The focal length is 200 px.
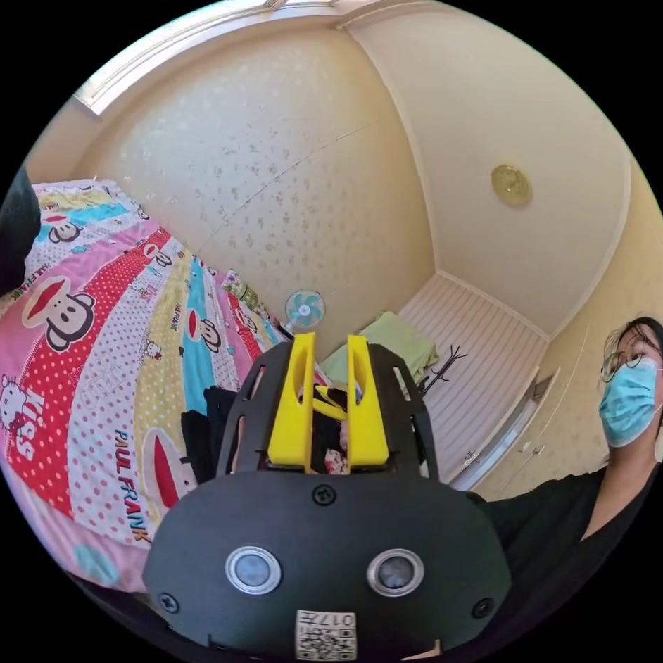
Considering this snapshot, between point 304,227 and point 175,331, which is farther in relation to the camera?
point 304,227

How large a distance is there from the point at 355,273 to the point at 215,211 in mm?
1448

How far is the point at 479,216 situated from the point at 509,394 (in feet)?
6.509

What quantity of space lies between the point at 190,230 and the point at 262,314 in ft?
2.863

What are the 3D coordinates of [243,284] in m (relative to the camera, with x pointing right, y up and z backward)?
(-0.681, 0.368, -1.444)

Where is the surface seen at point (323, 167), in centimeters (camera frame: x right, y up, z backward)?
(-7.1, 134.0, -131.4)

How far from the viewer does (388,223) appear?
1.909m

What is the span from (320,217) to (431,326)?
1921mm

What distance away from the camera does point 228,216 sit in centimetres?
121.4

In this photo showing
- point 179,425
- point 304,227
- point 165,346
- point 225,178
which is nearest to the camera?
point 179,425

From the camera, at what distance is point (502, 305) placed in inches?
83.61

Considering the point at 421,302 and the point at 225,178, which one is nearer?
the point at 225,178

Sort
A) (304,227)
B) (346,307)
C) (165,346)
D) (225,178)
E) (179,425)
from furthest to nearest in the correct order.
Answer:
(346,307) → (304,227) → (225,178) → (165,346) → (179,425)

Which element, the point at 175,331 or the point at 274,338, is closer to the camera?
the point at 175,331

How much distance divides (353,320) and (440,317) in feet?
4.015

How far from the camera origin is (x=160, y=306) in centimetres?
52.1

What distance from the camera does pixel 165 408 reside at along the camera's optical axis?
305 millimetres

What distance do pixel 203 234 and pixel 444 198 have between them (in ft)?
7.832

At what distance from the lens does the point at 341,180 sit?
144.1cm

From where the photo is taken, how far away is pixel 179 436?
286mm

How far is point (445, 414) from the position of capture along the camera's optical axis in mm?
1884

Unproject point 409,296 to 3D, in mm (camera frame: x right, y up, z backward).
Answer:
(1136, 513, -2733)

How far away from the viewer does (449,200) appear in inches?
66.84
